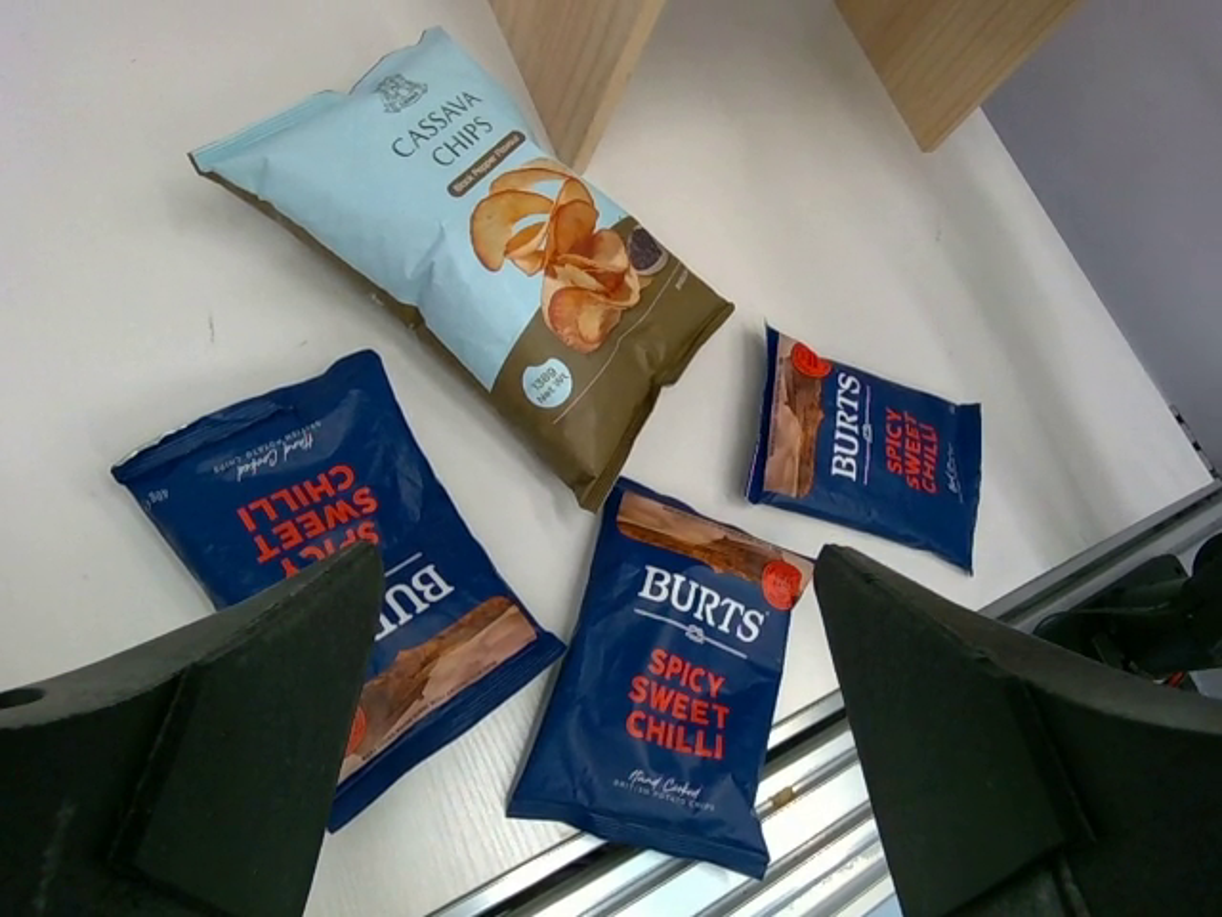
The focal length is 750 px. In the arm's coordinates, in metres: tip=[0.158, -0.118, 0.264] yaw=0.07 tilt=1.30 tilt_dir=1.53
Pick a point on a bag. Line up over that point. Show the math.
Bag: pixel (646, 755)
Spot straight below the gripper: (431, 694)
Offset right in the picture ≈ 0.107 m
Offset up in the picture ≈ -0.026 m
Picture right, in the arm's axes = (cos(yaw), sin(yaw)) = (cos(0.07), sin(0.07)) = (0.998, 0.070)
Picture up, in the arm's axes = (-sin(yaw), cos(yaw)) = (-0.070, 0.998)
Move = offset right × picture right + offset up × picture up = 0.107 × (0.998, 0.070) + (-0.026) × (-0.070, 0.998) = (0.109, -0.018) m
Goal = tip + move = (0.158, -0.118) + (0.109, -0.018) = (0.267, -0.136) m
Distance to move = √(0.109² + (-0.018)²) = 0.110 m
Already lined up (within 0.02 m)? 0.110 ≥ 0.02, so no
